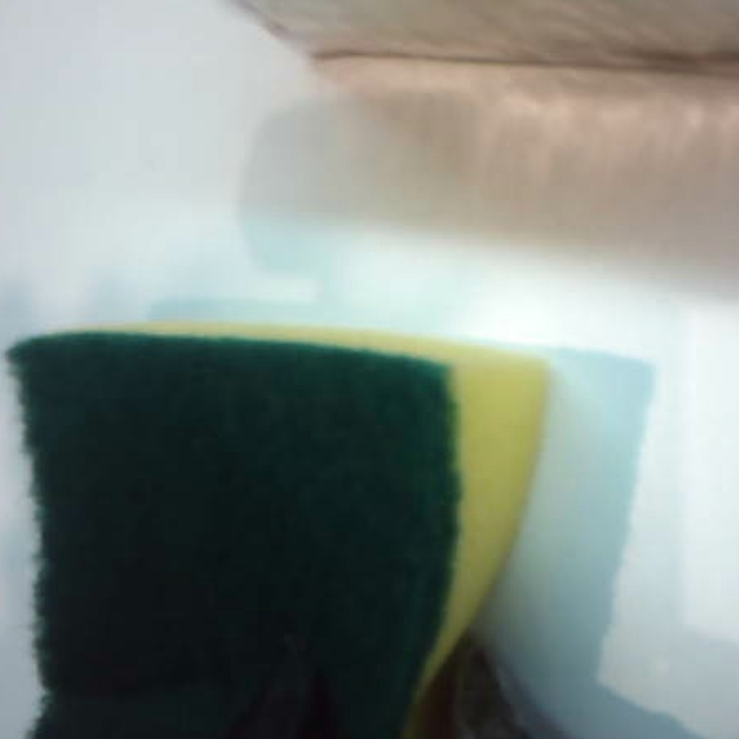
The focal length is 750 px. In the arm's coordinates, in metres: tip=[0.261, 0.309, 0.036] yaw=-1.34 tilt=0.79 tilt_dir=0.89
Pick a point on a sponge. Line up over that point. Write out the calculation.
Sponge: pixel (243, 523)
Spot straight below the gripper: (395, 650)
Gap right in the picture ≈ -0.019 m
Gap up in the picture ≈ 0.015 m
Picture right, in the arm's axes = (cos(yaw), sin(yaw)) = (cos(-1.34), sin(-1.34)) = (0.229, -0.973)
Picture up, in the arm's axes = (-sin(yaw), cos(yaw)) = (0.973, 0.229)
Move = gap right * picture right + gap up * picture up = -0.019 * (0.229, -0.973) + 0.015 * (0.973, 0.229) = (0.010, 0.022) m
Target = tip + move = (0.261, 0.309) + (0.010, 0.022) = (0.271, 0.331) m
Length of the move = sqrt(0.010^2 + 0.022^2) = 0.024 m
Lined up before the move (within 0.02 m)? 0.024 >= 0.02, so no
